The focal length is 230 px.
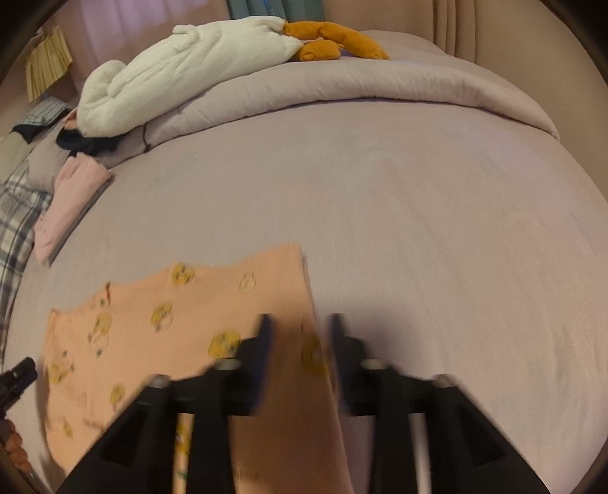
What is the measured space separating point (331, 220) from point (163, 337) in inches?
7.00

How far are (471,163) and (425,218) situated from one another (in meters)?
0.14

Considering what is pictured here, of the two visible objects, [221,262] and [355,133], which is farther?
[355,133]

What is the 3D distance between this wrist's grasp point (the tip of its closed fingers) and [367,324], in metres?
0.05

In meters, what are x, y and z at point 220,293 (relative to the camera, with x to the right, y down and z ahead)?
(-0.062, 0.024, 0.167)

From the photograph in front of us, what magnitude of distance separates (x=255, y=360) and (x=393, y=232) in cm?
15.9

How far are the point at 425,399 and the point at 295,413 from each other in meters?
0.06

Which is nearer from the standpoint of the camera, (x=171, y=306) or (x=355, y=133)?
(x=171, y=306)

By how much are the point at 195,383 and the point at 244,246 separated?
0.502ft

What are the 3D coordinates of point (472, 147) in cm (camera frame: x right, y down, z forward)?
(25.2, -16.9, 25.0)

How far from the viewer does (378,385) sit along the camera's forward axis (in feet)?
0.22

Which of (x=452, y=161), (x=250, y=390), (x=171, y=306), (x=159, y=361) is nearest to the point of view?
(x=250, y=390)

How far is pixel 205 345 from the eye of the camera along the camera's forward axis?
5.67 inches

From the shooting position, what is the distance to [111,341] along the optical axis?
6.46 inches

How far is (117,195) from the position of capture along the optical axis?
32.9 cm

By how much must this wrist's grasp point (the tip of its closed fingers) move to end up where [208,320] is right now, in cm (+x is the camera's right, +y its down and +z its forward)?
(-6.9, 0.7, 2.6)

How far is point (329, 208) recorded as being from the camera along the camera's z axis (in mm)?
217

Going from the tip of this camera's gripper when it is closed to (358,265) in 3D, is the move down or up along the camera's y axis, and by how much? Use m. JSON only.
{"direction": "up", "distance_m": 0.033}

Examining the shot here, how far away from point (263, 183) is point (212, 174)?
0.291 feet

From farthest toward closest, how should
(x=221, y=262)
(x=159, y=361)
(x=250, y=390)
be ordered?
1. (x=221, y=262)
2. (x=159, y=361)
3. (x=250, y=390)

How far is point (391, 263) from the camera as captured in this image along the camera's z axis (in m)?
0.18

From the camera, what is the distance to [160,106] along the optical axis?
32.9 cm

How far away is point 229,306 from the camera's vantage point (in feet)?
0.52

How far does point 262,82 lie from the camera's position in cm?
33.4

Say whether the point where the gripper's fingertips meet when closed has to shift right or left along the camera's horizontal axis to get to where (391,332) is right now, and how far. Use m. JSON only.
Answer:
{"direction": "right", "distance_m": 0.059}

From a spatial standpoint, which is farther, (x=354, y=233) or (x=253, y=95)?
(x=253, y=95)

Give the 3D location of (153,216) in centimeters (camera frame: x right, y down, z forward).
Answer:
(-19.7, -5.8, 26.1)
